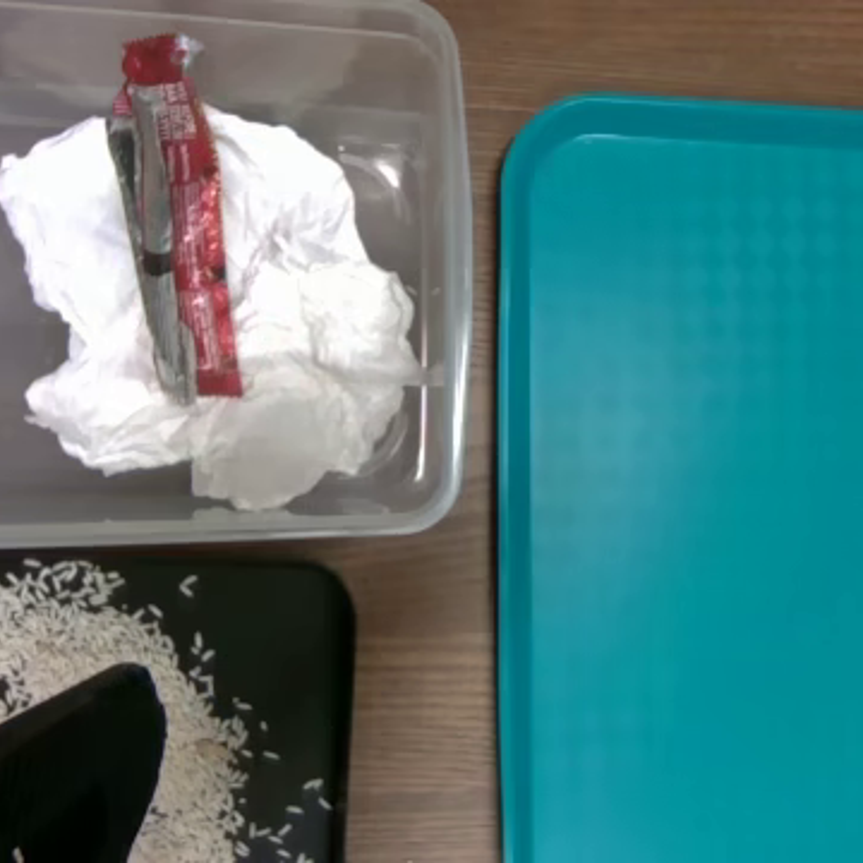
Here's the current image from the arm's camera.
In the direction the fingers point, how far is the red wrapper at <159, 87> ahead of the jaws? 20.4 cm
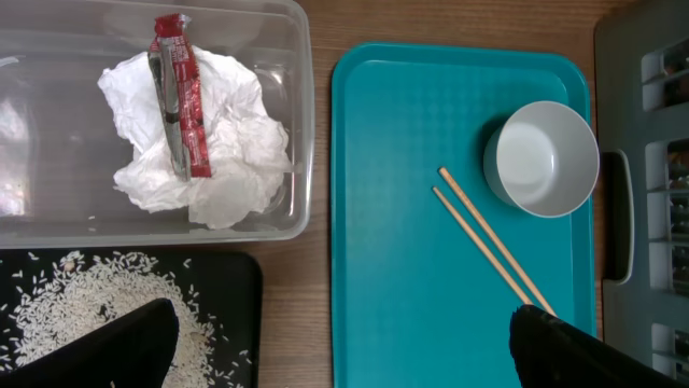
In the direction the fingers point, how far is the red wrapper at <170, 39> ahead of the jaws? 20.1 cm
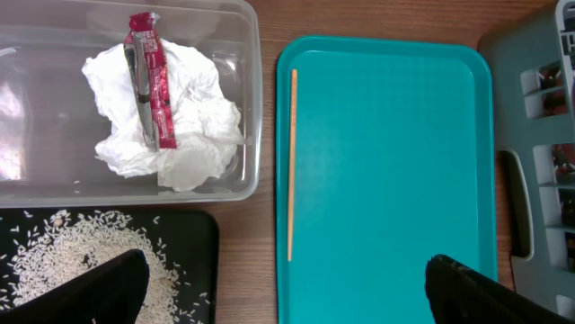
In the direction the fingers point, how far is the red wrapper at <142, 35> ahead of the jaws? 20.0 cm
